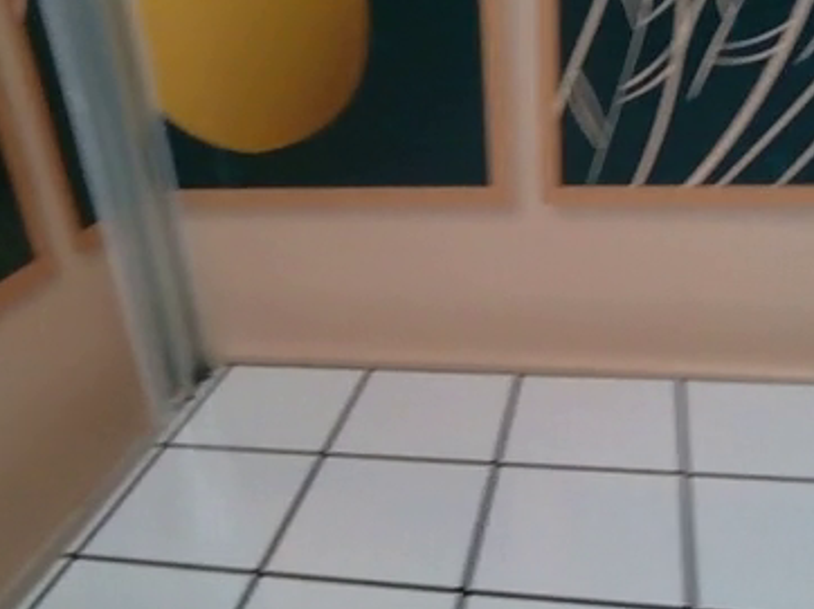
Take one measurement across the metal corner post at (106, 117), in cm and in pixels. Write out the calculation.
Real span ≈ 5.4 cm
Edges: (70, 127), (153, 105)
Span in the image = √((153 - 70)² + (127 - 105)²) = 86 px
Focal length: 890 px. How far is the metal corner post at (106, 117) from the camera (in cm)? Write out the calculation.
Depth = focal length × real span / span in the image = 890 × 5.4 / 86 = 55.9 cm
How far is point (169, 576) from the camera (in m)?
0.428
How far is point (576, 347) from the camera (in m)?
0.595
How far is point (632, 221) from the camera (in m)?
0.547
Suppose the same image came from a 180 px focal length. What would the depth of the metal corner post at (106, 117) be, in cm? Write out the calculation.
Depth = focal length × real span / span in the image = 180 × 5.4 / 86 = 11.3 cm
